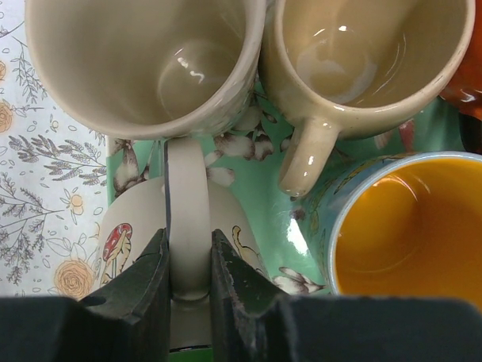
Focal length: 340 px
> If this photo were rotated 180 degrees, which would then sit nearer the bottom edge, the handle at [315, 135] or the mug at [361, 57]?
the mug
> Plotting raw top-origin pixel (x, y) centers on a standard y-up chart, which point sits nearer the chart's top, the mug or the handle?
the handle
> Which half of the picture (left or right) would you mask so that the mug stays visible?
left
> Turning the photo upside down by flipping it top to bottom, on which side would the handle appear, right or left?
right
